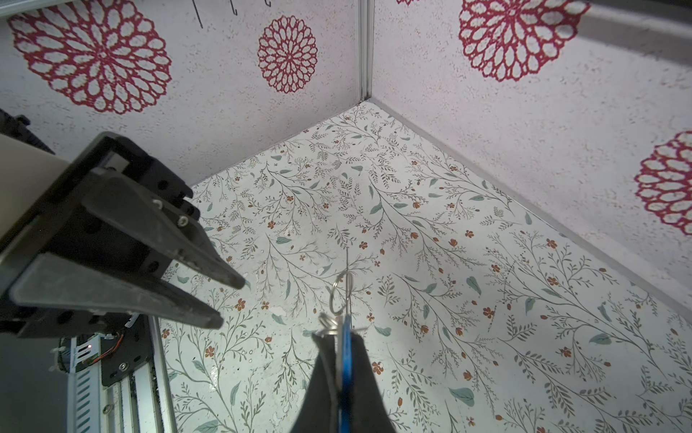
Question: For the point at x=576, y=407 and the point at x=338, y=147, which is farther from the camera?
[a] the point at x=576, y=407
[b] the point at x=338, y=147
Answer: [b]

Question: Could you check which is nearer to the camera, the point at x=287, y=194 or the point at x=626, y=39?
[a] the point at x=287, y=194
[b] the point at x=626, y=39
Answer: [b]

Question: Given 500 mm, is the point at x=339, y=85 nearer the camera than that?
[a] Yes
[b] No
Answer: [b]

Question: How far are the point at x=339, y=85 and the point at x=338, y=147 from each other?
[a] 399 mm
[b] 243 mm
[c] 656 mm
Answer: [b]

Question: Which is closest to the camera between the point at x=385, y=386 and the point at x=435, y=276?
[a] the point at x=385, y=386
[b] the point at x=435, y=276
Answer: [a]

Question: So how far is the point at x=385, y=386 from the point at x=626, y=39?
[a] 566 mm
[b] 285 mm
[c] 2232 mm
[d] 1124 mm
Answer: [a]

